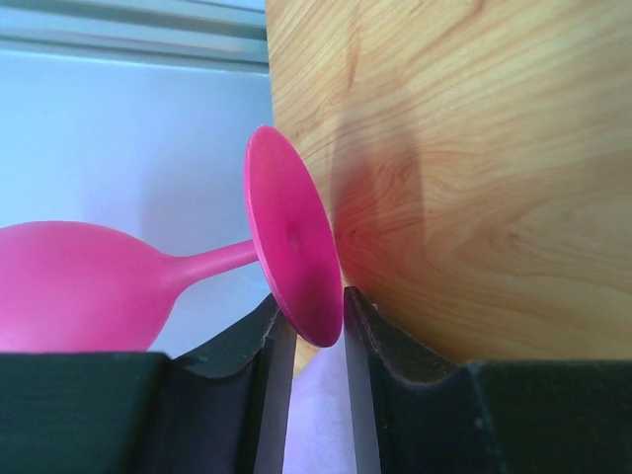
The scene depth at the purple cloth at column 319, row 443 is 14.9 cm.
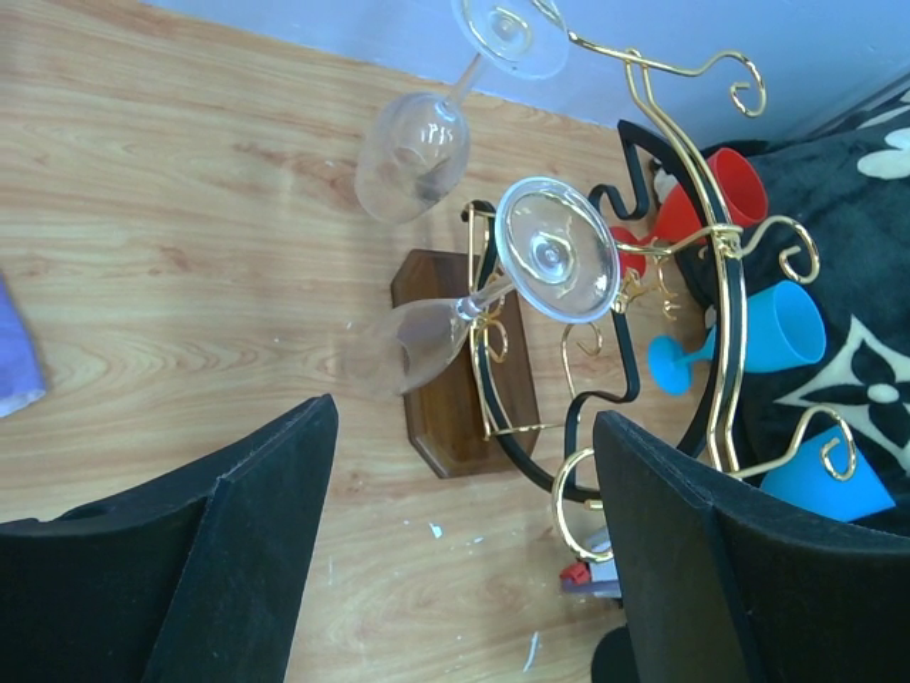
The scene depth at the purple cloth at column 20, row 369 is 34.0 cm.
